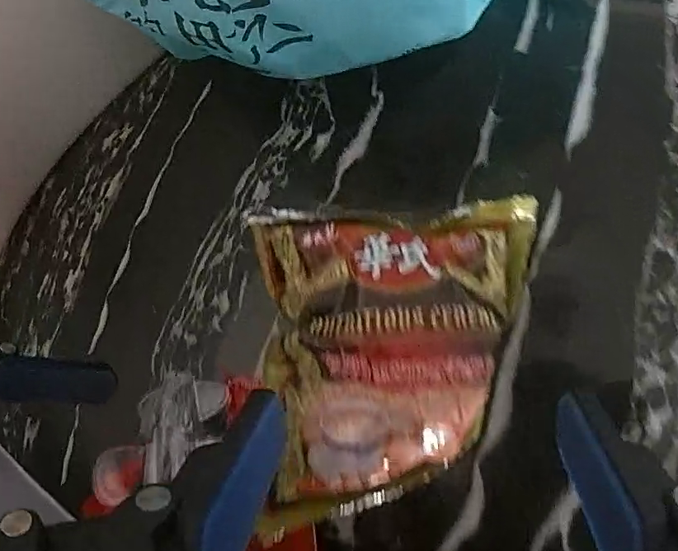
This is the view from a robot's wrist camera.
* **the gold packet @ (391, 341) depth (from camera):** 13.6 cm
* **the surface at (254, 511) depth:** 9.6 cm
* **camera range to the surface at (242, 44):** 16.7 cm
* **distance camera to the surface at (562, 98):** 16.4 cm
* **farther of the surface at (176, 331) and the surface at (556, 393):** the surface at (176, 331)
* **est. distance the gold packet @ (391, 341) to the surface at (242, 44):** 11.6 cm
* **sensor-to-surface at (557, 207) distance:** 15.4 cm
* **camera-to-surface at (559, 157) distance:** 15.8 cm
